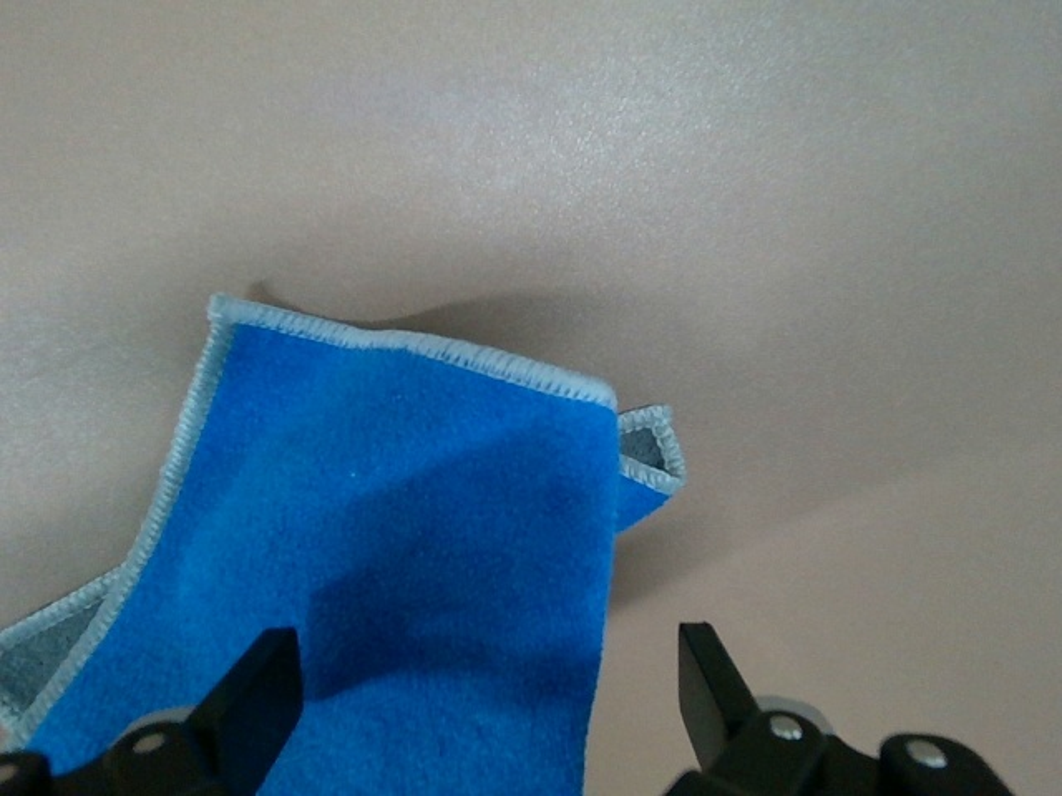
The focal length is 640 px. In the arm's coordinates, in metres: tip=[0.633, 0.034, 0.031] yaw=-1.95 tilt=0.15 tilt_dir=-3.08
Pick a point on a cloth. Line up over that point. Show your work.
Cloth: pixel (399, 564)
Where the gripper would land: (492, 634)
Gap right in the image ≈ -0.022 m
Gap up in the image ≈ 0.025 m
Image right, in the arm's axes = (cos(yaw), sin(yaw)) = (cos(-1.95), sin(-1.95)) = (-0.370, -0.929)
Image up, in the arm's axes = (-sin(yaw), cos(yaw)) = (0.929, -0.370)
Move = gap right × image right + gap up × image up = -0.022 × (-0.370, -0.929) + 0.025 × (0.929, -0.370) = (0.031, 0.011) m
Target = tip + move = (0.633, 0.034) + (0.031, 0.011) = (0.664, 0.045) m
Distance to move = √(0.031² + 0.011²) = 0.033 m
Lined up already (within 0.02 m)? 0.033 ≥ 0.02, so no
